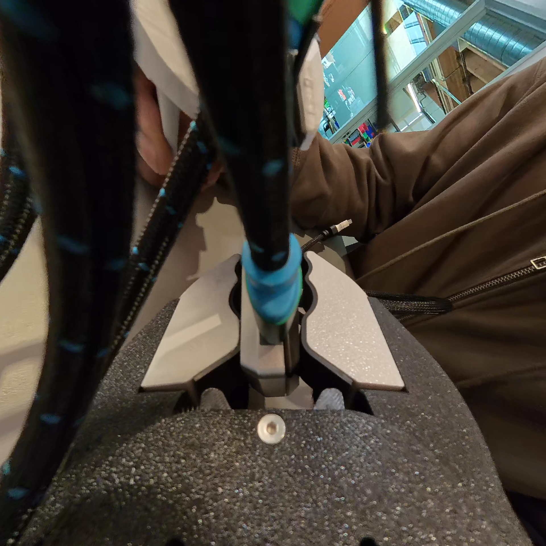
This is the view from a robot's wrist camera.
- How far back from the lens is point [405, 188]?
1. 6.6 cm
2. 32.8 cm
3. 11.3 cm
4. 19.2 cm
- 2.
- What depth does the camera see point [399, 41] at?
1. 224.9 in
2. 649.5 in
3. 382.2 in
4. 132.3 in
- 4.
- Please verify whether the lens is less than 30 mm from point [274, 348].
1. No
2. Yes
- 1.
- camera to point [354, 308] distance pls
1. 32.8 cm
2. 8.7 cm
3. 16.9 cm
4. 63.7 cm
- 2.
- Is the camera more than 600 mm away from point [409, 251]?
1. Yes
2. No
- 2.
